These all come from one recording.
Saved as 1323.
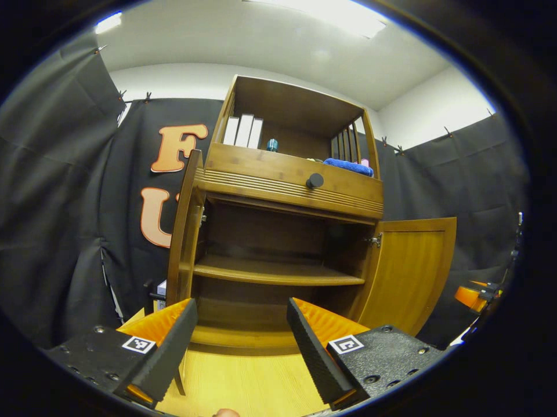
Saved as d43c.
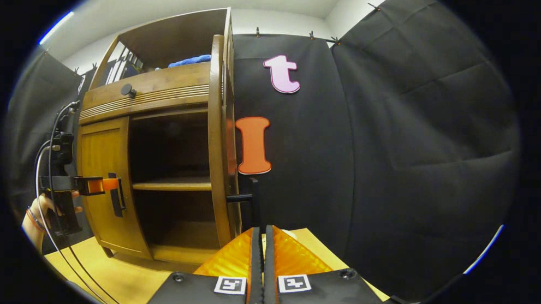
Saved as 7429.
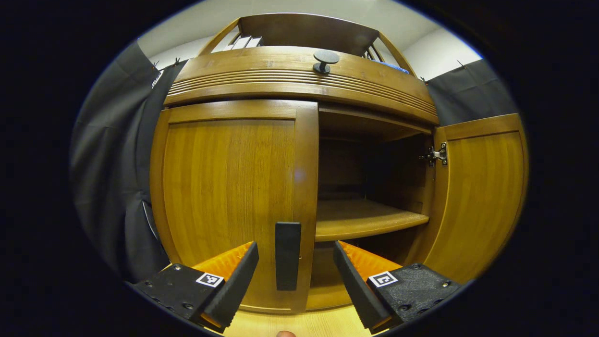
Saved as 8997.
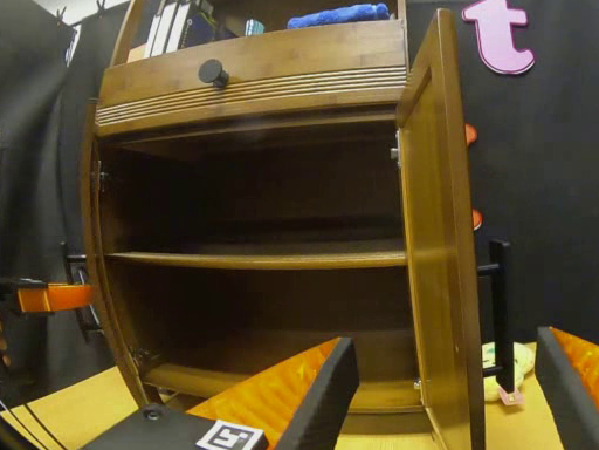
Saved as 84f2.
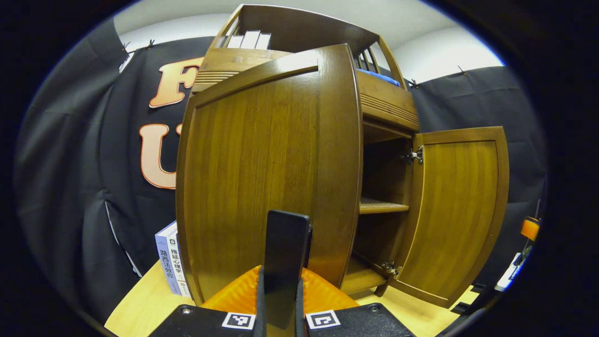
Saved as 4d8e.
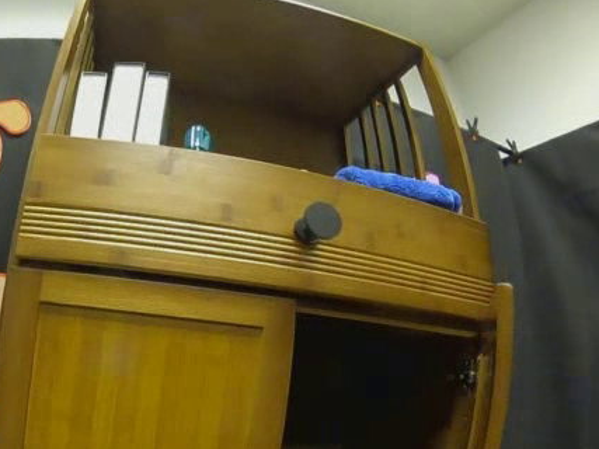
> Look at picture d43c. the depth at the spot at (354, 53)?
About 886 mm
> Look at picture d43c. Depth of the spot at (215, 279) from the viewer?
About 60 mm
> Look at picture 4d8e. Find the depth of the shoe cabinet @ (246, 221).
About 451 mm
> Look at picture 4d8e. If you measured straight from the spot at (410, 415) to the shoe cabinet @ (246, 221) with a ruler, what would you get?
About 422 mm
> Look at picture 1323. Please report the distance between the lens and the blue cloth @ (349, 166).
About 585 mm
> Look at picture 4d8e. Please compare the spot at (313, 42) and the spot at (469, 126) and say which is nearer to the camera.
The spot at (313, 42)
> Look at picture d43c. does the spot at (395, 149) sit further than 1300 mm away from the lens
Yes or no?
No
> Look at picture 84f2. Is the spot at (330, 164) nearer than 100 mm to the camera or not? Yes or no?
No
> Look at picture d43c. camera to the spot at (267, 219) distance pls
About 935 mm
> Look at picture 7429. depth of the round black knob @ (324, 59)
About 172 mm
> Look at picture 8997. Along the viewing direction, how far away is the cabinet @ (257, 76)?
About 542 mm
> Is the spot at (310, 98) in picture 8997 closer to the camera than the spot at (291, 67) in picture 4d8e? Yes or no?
Yes
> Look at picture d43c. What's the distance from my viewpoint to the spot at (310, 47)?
About 1028 mm
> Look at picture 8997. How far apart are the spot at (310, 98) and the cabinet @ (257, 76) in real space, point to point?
About 101 mm
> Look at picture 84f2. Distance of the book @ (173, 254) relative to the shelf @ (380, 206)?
About 567 mm
